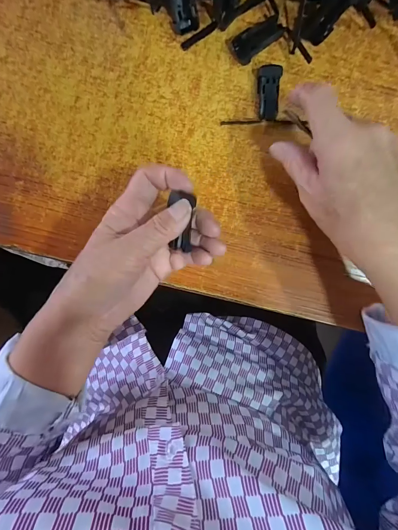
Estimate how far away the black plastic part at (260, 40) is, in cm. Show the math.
Edge pixels: (231, 54), (277, 17)
True size ≈ 5.2 cm
Apparent size = √((277 − 231)² + (54 − 17)²) = 59 px
Focal length ≈ 290 px
Distance = focal length × true size ÷ apparent size = 290 × 5.2 ÷ 59 = 25.6 cm
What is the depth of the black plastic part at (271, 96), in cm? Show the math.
Edge pixels: (270, 64), (264, 120)
True size ≈ 5.2 cm
Apparent size = √((270 − 264)² + (120 − 64)²) = 56 px
Distance = focal length × true size ÷ apparent size = 290 × 5.2 ÷ 56 = 26.9 cm
